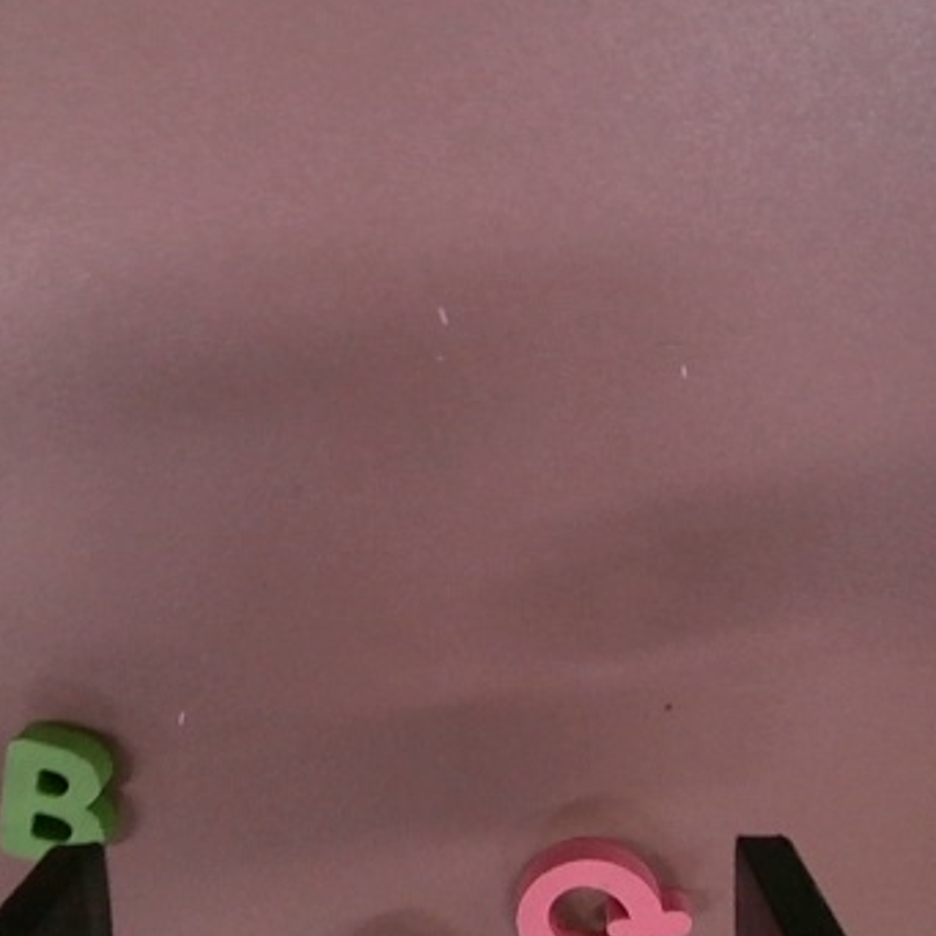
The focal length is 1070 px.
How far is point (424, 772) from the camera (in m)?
0.240
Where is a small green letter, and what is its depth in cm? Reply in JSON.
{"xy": [56, 802], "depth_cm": 24.0}
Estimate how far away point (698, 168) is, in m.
0.202
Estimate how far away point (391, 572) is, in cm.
22.7
